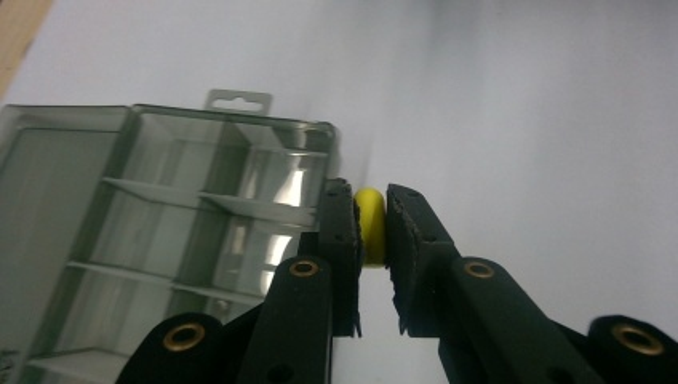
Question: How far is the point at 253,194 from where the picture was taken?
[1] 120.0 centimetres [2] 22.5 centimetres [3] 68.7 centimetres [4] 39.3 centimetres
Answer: 2

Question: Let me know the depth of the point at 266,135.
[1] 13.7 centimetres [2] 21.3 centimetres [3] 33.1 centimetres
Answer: 2

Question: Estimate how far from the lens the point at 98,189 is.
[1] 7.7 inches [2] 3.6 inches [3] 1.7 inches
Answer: 1

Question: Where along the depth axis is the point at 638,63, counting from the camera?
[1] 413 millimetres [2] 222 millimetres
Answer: 2

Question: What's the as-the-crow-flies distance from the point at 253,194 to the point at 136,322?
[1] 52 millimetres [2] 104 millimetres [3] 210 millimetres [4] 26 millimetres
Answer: 2

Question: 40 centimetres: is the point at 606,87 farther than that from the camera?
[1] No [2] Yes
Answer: 1

